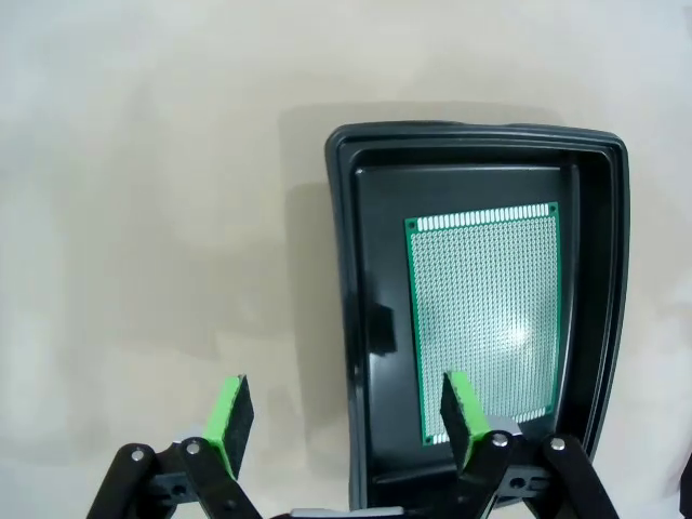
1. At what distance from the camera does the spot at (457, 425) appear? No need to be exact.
5 inches
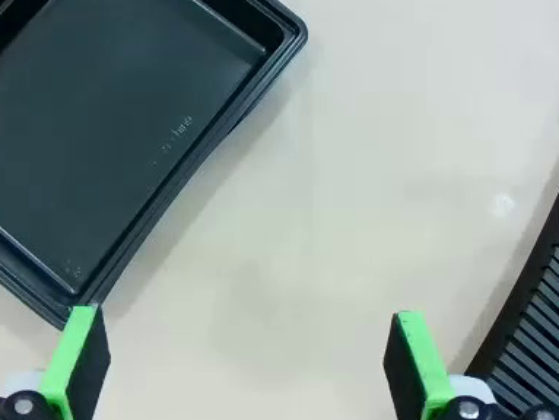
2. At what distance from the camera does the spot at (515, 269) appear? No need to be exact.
12 inches
